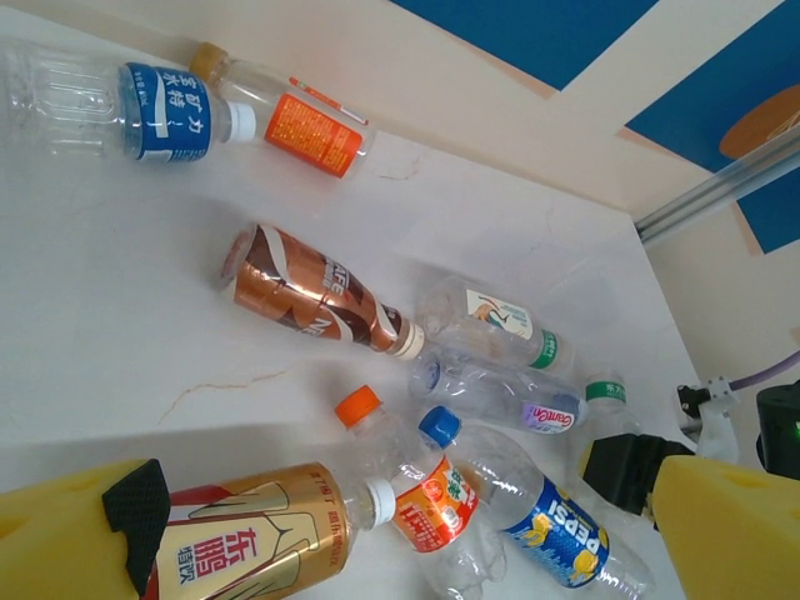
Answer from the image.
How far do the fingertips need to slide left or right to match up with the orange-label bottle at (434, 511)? Estimate: 1.9 centimeters right.
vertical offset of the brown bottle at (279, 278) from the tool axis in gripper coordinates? Go 5.5 centimeters down.
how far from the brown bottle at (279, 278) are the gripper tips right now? Around 24.7 centimeters, I'd say.
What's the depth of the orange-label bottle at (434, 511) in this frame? Depth: 31.3 centimeters.
